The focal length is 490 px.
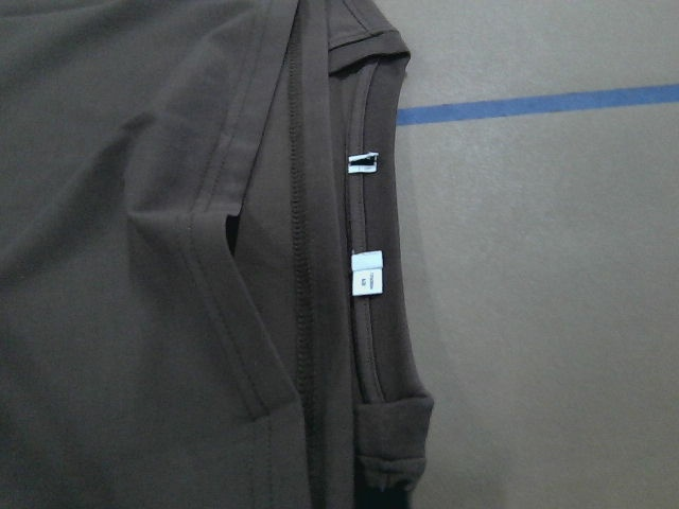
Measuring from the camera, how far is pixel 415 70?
0.247 metres

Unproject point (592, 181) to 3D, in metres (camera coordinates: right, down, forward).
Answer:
(0.109, -0.031, 0.213)

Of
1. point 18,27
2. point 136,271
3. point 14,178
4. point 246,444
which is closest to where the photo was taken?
point 246,444

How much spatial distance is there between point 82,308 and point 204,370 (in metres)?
0.064

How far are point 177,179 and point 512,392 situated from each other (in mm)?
168

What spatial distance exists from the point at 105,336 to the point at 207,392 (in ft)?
0.171

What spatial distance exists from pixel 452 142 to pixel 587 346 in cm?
10.5

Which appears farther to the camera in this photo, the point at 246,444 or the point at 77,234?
the point at 77,234

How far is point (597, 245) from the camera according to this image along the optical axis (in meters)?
0.201

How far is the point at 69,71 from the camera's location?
26.6 centimetres

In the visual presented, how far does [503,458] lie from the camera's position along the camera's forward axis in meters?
0.173

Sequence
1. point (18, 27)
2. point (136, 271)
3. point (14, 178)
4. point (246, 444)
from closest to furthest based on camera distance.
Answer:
1. point (246, 444)
2. point (136, 271)
3. point (14, 178)
4. point (18, 27)

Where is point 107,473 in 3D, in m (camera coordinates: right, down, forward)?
(-0.088, 0.084, 0.186)

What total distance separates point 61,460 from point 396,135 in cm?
19.6

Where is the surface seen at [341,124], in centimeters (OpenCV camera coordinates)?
(0.0, -6.1, 23.3)

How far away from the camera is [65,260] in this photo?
21.9cm

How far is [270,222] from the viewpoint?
0.215 metres

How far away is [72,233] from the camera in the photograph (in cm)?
22.2

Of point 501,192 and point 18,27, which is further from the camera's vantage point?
point 18,27

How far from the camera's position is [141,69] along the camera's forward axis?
26.1 cm

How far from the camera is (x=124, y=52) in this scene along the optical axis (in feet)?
0.877

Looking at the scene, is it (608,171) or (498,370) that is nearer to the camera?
(498,370)

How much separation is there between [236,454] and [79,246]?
118 mm
